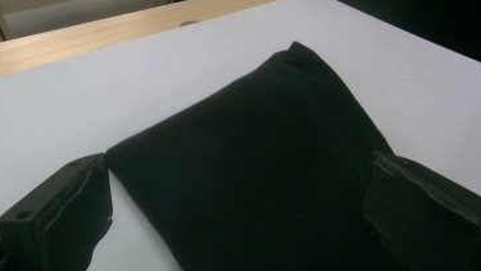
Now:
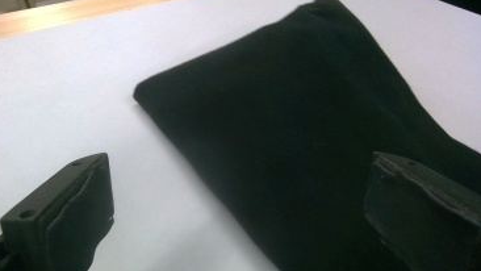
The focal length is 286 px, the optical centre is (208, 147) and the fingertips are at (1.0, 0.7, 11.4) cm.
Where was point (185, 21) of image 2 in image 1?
[160, 62]
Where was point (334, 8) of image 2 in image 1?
[307, 57]
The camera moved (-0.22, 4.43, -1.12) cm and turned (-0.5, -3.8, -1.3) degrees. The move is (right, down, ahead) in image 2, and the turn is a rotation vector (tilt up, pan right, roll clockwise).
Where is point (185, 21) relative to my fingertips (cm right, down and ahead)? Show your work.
Match in image 1: (160, 62)
Lens distortion: small
With the camera's turn undone = (160, 62) rotated by (0.5, 3.8, 1.3) degrees = (181, 59)
Disparity in y = 59 - 21 = 38 px
Pixels from centre = 59 - 147 = -88 px
Depth = (focal length * move down - pixels from centre * move ahead) / disparity = (286 * 4.43 - (-88) * (-1.12)) / 38 = (1266.98 - 98.56) / 38 = 1168.42 / 38 = 30.7 cm
Right of the camera = (x - centre x) * depth / focal length = (185 - 208) * 30.7 / 286 = -2.5 cm
Down from the camera = (y - centre y) * depth / focal length = (21 - 147) * 30.7 / 286 = -13.5 cm
From the fingertips = (right, down, depth) - fingertips = (-2.5, -13.5, 30.7) - (1.0, 0.7, 11.4) = (-3.5, -14.2, 19.3) cm
Between the fingers? no
